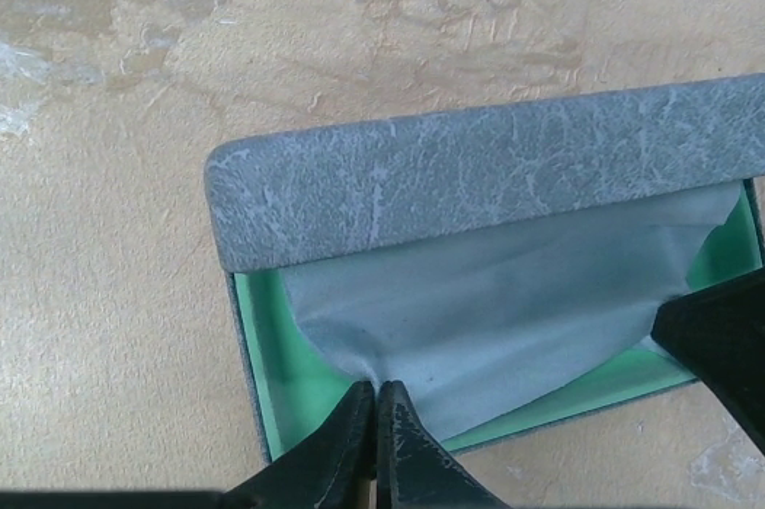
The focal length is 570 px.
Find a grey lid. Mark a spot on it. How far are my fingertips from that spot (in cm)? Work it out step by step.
Where the fingertips would meet: pixel (377, 394), depth ≈ 14.8 cm
Grey lid: pixel (309, 195), depth ≈ 7.2 cm
Forward = object depth - fingertip depth = 7.2 - 14.8 = -7.6 cm
Right of the fingertips ≈ -0.4 cm
Down from the fingertips ≈ -3.8 cm
Straight-line distance = sqrt(forward^2 + right^2 + down^2) = sqrt((-7.6)^2 + (-0.4)^2 + (-3.8)^2) = 8.5 cm
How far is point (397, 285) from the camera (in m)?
0.147
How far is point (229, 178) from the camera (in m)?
0.071
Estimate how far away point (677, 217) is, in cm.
16.3
